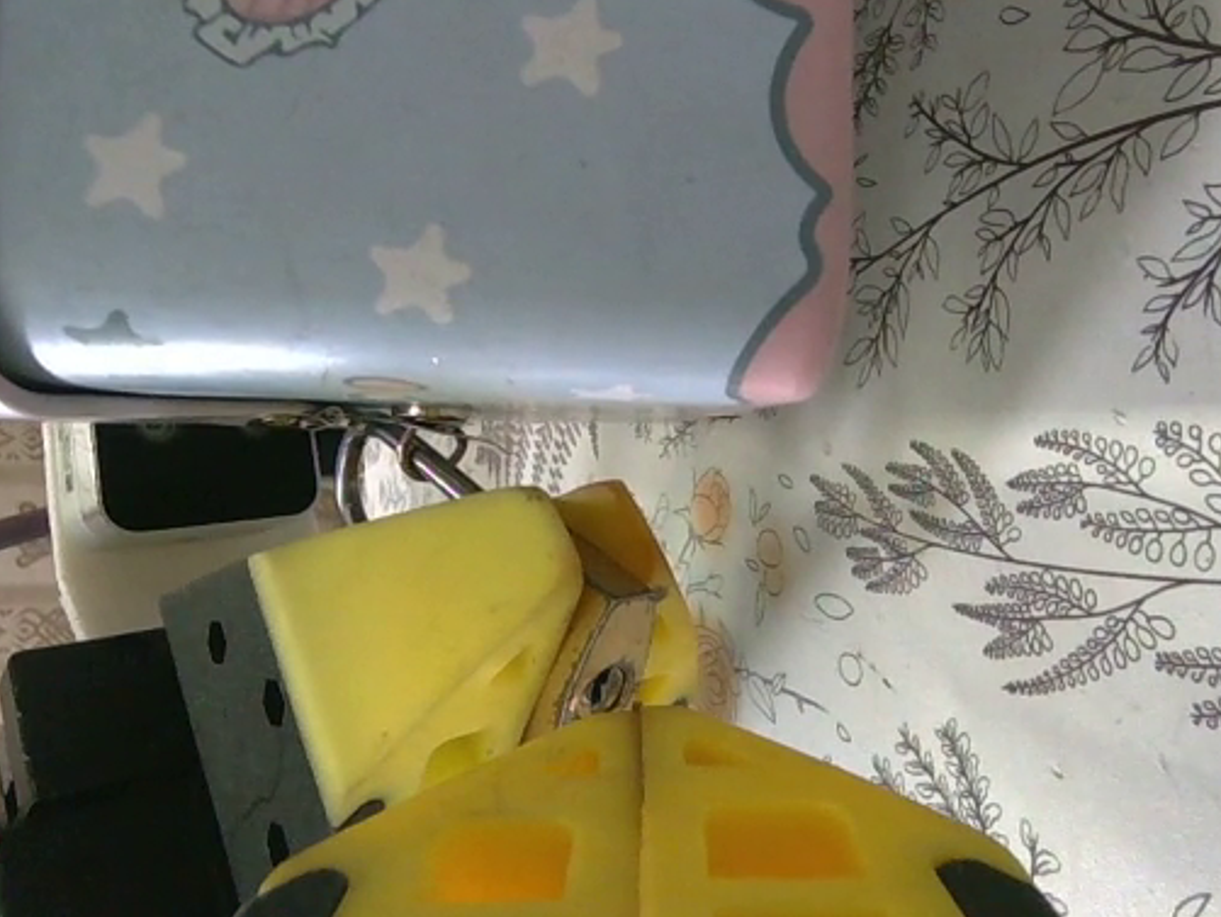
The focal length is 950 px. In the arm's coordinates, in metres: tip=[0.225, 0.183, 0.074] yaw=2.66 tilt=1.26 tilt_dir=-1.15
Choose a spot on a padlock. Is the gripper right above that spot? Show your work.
Padlock: pixel (626, 636)
Going straight down, the gripper lands at: (1114, 712)
Gap right in the image ≈ -0.022 m
Gap up in the image ≈ 0.011 m
Image right, in the arm's axes = (cos(yaw), sin(yaw)) = (cos(2.66), sin(2.66)) = (-0.886, 0.463)
Image up, in the arm's axes = (-sin(yaw), cos(yaw)) = (-0.463, -0.886)
Move = gap right × image right + gap up × image up = -0.022 × (-0.886, 0.463) + 0.011 × (-0.463, -0.886) = (0.014, -0.020) m
Goal = tip + move = (0.225, 0.183) + (0.014, -0.020) = (0.239, 0.163) m
Length of the move = √(0.014² + (-0.020)²) = 0.024 m
Lined up (within 0.02 m)? 0.024 ≥ 0.02, so no
